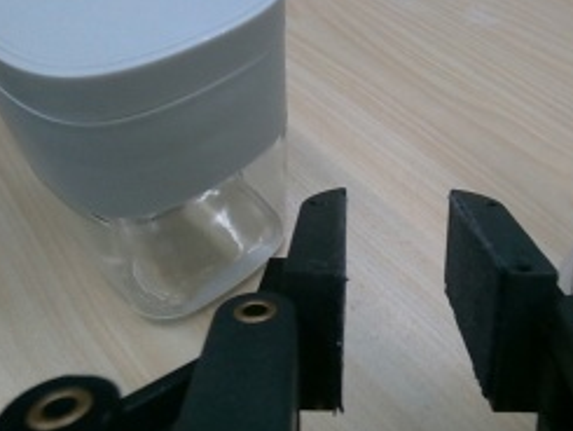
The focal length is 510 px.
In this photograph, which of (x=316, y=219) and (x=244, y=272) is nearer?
(x=316, y=219)

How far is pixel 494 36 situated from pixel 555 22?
0.179 ft

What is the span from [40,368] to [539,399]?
0.169 metres

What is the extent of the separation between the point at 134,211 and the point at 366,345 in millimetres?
99

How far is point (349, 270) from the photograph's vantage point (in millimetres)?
209

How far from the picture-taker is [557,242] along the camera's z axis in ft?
0.709

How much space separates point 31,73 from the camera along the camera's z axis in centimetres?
10.8

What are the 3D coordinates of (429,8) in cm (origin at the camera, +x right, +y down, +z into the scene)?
(9.7, -14.0, 33.0)

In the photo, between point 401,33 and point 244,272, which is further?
point 401,33

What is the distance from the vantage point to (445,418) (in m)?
0.174

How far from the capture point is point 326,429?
0.568 feet

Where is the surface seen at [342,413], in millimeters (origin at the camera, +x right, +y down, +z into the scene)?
(20, 68, 176)

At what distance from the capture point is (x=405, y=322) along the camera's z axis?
0.195m

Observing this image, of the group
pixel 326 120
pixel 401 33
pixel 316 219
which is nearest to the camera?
pixel 316 219

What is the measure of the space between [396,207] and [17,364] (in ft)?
0.515

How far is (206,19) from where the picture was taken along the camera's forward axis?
0.388 feet

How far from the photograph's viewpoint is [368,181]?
23.8cm

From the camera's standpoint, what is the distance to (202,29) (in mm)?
116

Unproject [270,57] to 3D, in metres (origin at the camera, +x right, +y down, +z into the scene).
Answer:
(-0.004, -0.042, 0.135)

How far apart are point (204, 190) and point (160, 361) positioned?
75mm

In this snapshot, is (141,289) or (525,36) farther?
(525,36)

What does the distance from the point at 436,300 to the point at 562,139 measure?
0.423 feet

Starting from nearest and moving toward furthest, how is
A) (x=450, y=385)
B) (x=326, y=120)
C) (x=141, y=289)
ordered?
(x=450, y=385)
(x=141, y=289)
(x=326, y=120)
